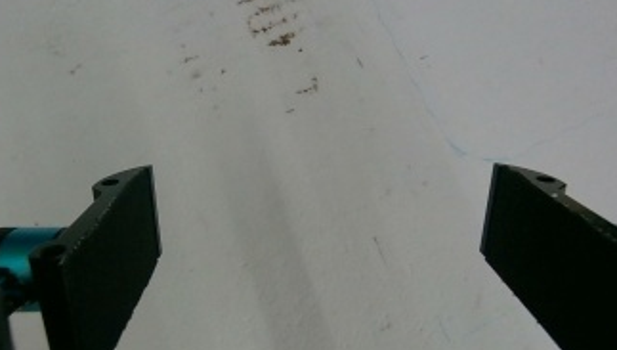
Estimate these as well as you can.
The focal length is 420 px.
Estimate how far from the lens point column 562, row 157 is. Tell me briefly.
Maybe 10.0 inches.
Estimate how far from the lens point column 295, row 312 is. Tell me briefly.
Maybe 8.5 inches.
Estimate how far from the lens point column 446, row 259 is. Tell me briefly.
Maybe 9.2 inches.
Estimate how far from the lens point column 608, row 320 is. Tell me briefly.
Maybe 2.9 inches.
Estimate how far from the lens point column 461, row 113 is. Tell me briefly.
Maybe 9.8 inches.
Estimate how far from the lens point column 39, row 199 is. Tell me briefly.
Maybe 8.1 inches.
